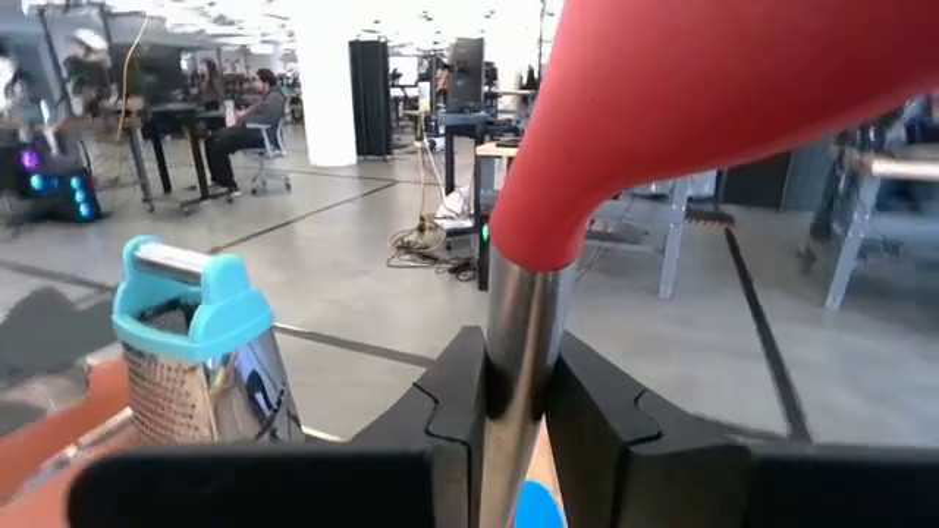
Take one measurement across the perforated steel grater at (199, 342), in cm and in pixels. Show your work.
Physical span ≈ 11.2 cm
Opposite edges: (126, 358), (272, 328)
Span in pixels = sqrt((272 - 126)^2 + (358 - 328)^2) = 149 px
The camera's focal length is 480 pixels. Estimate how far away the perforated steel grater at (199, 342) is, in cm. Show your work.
Depth = focal length * physical span / span in pixels = 480 * 11.2 / 149 = 36.1 cm
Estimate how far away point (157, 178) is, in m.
4.80
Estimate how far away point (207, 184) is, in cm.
477.7
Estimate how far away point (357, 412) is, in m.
1.95
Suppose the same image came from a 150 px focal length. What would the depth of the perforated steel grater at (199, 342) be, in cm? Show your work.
Depth = focal length * physical span / span in pixels = 150 * 11.2 / 149 = 11.3 cm
